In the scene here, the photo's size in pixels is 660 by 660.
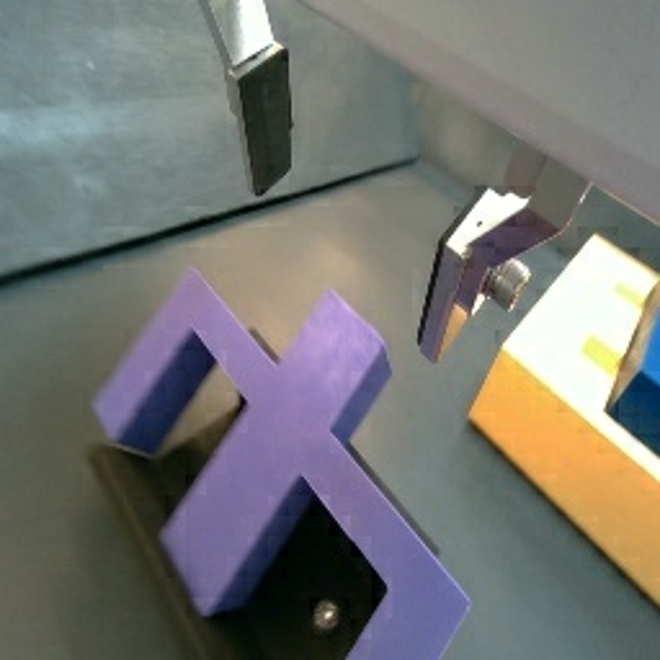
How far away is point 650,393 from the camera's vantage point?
21.3 centimetres

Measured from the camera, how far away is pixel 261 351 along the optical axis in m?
0.169

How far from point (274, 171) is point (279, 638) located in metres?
0.146

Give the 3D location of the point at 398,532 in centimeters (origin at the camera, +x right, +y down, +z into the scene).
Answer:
(2.5, 5.1, 13.4)

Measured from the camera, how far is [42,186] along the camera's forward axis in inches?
10.64

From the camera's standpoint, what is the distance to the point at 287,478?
0.492ft

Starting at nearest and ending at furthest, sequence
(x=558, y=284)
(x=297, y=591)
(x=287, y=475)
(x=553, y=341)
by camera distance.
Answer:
(x=287, y=475) < (x=297, y=591) < (x=553, y=341) < (x=558, y=284)

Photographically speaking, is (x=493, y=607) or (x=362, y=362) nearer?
(x=362, y=362)

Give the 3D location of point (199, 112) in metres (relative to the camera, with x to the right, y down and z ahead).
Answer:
(-0.108, -0.144, 0.353)

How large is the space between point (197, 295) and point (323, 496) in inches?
3.63

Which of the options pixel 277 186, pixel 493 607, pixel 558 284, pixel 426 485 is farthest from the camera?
pixel 277 186

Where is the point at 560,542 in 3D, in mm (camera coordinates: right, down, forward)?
(141, 95, 237)

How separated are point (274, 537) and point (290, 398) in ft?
0.141

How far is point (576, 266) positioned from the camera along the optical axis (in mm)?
344

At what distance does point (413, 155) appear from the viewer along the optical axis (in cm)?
56.3

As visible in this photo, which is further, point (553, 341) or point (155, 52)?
point (155, 52)

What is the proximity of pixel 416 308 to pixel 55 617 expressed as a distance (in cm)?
28.9

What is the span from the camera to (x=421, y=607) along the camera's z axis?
4.96 inches

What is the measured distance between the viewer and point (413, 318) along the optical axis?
1.123ft

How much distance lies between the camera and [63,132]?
28.2 centimetres

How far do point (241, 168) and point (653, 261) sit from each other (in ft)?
1.435

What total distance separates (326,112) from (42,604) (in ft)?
1.363

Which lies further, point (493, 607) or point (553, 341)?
point (553, 341)
